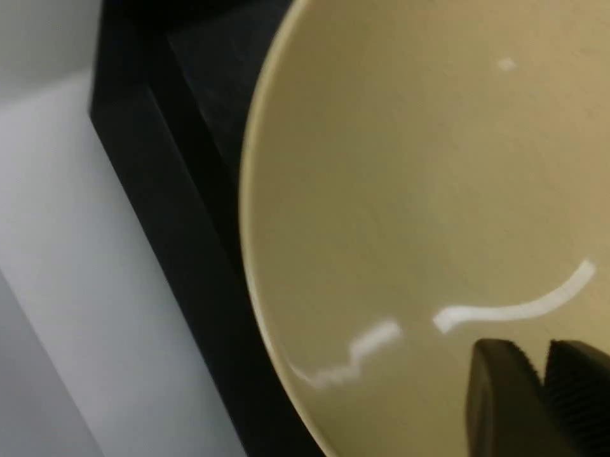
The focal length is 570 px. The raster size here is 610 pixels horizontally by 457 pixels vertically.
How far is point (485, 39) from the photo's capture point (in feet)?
0.690

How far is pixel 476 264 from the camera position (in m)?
0.235

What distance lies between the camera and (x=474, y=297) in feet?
0.763

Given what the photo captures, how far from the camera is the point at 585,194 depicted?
239 mm

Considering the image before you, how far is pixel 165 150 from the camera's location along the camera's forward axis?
0.235 m

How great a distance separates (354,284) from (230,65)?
114mm

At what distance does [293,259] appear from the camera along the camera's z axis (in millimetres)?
174

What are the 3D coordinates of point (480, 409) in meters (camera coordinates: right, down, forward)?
(0.032, 0.033, 0.105)

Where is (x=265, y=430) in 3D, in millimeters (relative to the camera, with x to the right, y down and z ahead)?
(-16, 82, 233)

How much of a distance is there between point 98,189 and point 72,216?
15 mm

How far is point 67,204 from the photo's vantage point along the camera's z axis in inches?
9.35

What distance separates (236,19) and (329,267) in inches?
4.88

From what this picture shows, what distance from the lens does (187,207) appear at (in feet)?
0.771

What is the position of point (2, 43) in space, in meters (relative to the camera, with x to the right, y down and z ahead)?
(-0.119, -0.073, 0.231)

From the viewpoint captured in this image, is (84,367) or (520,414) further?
(84,367)

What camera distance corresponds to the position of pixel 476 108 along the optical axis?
227 mm

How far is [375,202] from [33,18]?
0.154 m

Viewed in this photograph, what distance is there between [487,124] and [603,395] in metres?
0.158

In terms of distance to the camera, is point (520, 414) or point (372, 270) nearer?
point (520, 414)

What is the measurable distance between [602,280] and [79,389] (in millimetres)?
220
